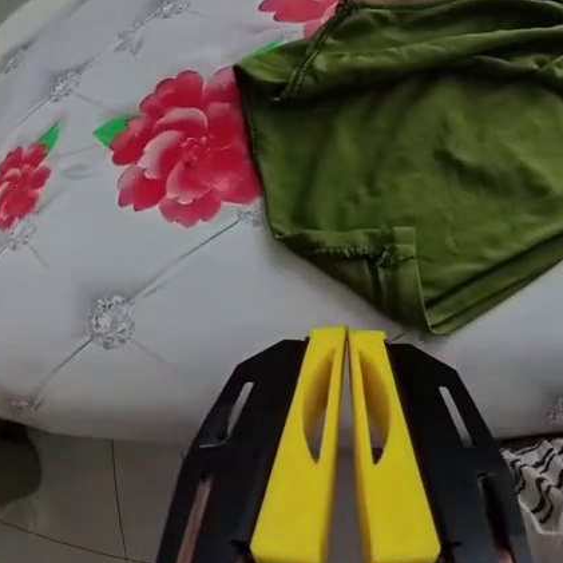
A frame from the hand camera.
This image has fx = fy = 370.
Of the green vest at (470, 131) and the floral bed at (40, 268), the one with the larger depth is the floral bed.
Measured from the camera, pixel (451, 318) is 25 cm away.
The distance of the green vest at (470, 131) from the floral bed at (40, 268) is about 39 cm.
